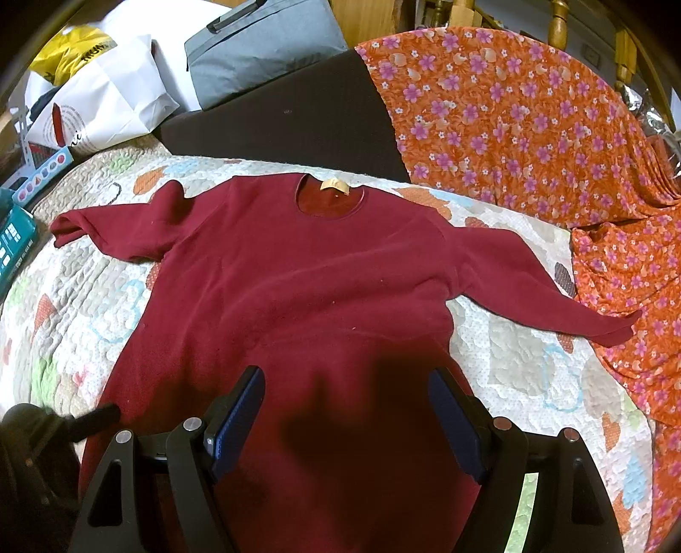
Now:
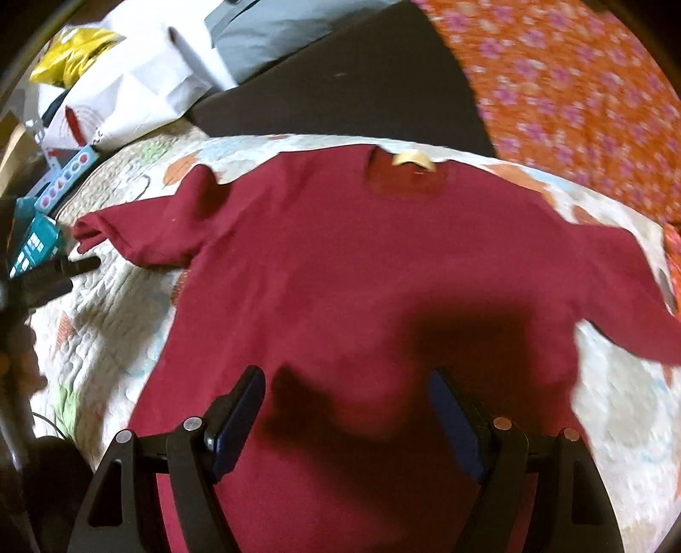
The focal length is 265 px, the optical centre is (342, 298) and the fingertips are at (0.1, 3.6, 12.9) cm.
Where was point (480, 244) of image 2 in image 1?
[375, 246]
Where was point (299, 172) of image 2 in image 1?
[247, 193]
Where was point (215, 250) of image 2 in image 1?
[182, 248]
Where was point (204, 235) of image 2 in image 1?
[175, 236]
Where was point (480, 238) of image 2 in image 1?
[378, 242]
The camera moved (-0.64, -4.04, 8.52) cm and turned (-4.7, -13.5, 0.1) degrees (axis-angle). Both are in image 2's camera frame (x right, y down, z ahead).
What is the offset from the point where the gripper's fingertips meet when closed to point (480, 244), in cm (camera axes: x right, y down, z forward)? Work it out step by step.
Match in image 1: (375, 246)
Lens distortion: too large to triangulate
Depth by eye ≈ 19.0 cm
Right of the camera ≈ 11.2 cm
Down from the camera ≈ -4.4 cm
Offset = (right, down, depth) - fingertips = (11.2, -4.4, 19.0) - (0.1, 3.6, 12.9) = (11.1, -8.0, 6.1) cm
If I closed now, would that point be between the fingertips? no
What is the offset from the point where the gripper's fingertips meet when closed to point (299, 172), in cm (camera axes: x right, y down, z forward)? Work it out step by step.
Match in image 1: (247, 193)
Lens distortion: too large to triangulate
Depth by eye ≈ 27.1 cm
Right of the camera ≈ -4.9 cm
Down from the camera ≈ -14.1 cm
Offset = (right, down, depth) - fingertips = (-4.9, -14.1, 27.1) - (0.1, 3.6, 12.9) = (-5.0, -17.7, 14.2) cm
If I closed now, would that point be between the fingertips? no
